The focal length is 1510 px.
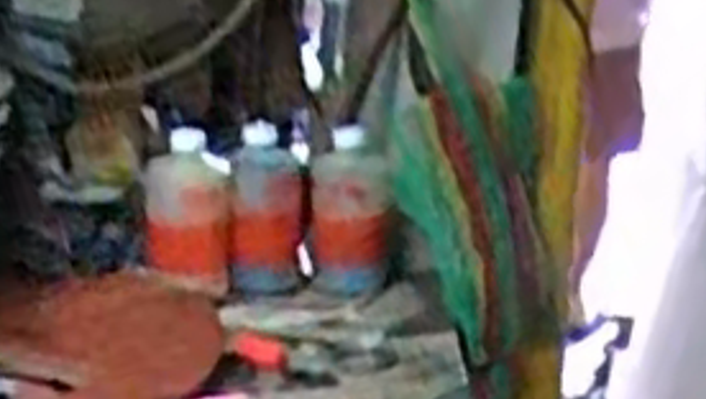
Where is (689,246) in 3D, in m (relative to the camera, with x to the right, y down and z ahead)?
(0.530, 0.075, 2.354)

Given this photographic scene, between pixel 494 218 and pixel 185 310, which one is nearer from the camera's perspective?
pixel 185 310

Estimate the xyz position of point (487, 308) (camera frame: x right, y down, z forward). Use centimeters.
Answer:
(12.6, 10.2, 141.0)

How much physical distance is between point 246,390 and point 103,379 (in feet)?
0.357

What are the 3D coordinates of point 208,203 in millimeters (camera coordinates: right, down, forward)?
(-133, 3, 1409)

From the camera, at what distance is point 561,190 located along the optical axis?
66.85 inches

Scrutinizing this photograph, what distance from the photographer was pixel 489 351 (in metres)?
1.432

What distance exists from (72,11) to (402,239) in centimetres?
39.6

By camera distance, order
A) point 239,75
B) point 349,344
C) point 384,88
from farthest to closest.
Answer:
1. point 239,75
2. point 384,88
3. point 349,344

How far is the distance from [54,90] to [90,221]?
15.5 cm

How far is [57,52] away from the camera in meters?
1.243

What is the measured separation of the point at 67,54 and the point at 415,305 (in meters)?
0.391

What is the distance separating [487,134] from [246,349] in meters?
0.309

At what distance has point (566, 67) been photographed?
1582 millimetres

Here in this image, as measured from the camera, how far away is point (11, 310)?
48.47 inches

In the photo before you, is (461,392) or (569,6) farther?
(569,6)

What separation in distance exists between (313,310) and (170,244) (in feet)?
0.512

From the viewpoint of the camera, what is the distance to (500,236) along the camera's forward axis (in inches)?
57.20

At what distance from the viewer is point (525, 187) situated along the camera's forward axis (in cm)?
153.5

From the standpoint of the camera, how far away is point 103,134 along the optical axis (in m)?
1.525

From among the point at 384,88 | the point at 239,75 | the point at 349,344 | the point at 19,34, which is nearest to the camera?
the point at 19,34

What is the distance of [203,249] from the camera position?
145.7cm

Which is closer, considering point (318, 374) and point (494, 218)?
point (318, 374)
